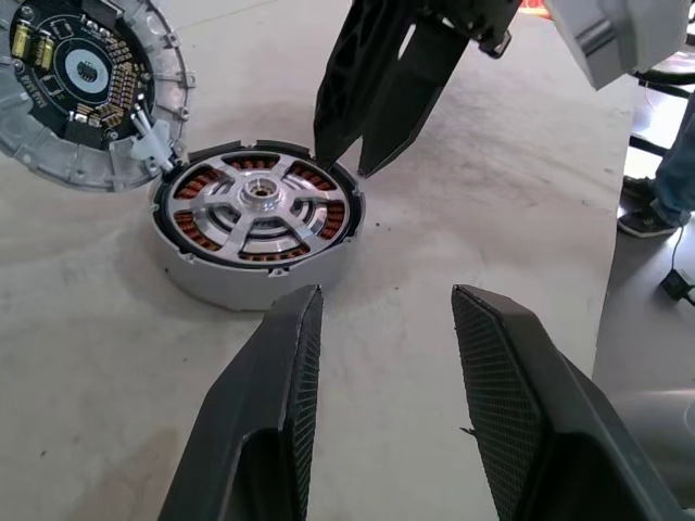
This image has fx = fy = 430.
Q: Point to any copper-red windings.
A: x=190, y=223
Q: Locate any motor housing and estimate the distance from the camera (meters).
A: x=255, y=223, 0.177 m
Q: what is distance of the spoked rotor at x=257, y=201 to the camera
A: Maybe 0.179 m.
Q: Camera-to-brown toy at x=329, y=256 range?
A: There isn't a brown toy in this view.
